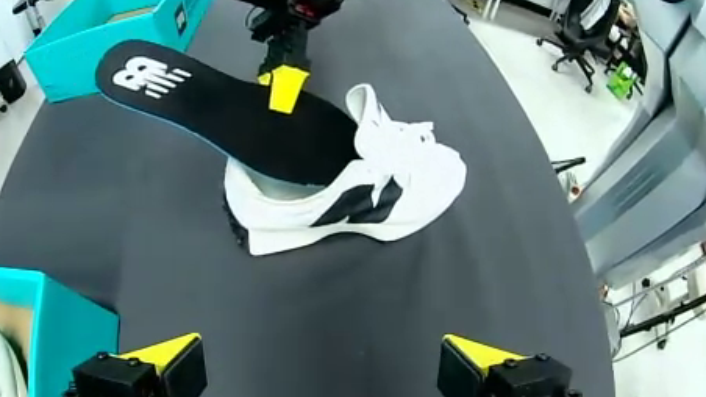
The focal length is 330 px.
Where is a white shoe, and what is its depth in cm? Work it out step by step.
Location: (405, 180)
Edge pixels: (243, 243), (431, 132)
Span in pixels = sqrt((431 - 243)^2 + (243 - 132)^2) = 218 px
Actual span: about 24.9 cm
Distance = focal length * actual span / span in pixels = 330 * 24.9 / 218 = 37.7 cm
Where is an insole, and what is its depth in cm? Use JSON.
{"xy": [303, 146], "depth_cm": 29.0}
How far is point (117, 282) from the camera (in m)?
0.33
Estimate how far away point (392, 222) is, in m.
0.37
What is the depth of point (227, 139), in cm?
24.7
